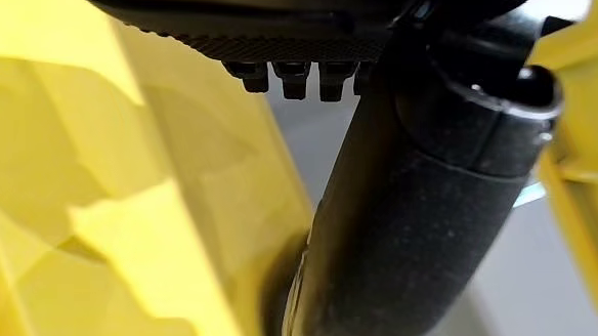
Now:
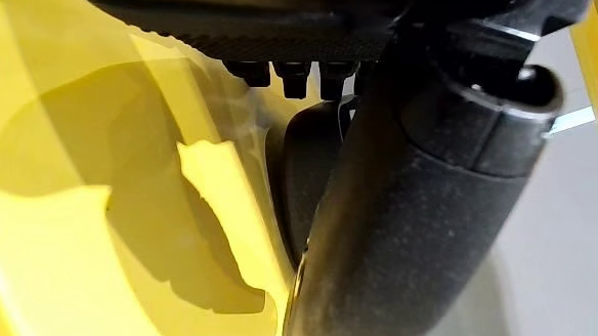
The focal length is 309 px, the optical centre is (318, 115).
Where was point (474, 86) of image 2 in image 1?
on the gripper
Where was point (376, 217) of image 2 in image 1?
on the gripper
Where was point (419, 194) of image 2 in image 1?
on the gripper
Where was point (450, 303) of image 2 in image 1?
on the gripper
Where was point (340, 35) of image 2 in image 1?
on the gripper
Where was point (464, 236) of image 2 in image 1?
on the gripper
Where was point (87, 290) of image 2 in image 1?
out of view
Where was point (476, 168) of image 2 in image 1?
on the gripper
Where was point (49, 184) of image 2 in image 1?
out of view
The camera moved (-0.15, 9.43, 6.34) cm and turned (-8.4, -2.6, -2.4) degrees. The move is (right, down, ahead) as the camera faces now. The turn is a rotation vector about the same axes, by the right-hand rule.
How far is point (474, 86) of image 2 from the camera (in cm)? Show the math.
In image 1: it moves with the camera, so can't triangulate
Depth ≈ 5.9 cm
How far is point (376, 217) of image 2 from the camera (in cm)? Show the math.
In image 1: it moves with the camera, so can't triangulate
Depth ≈ 7.2 cm
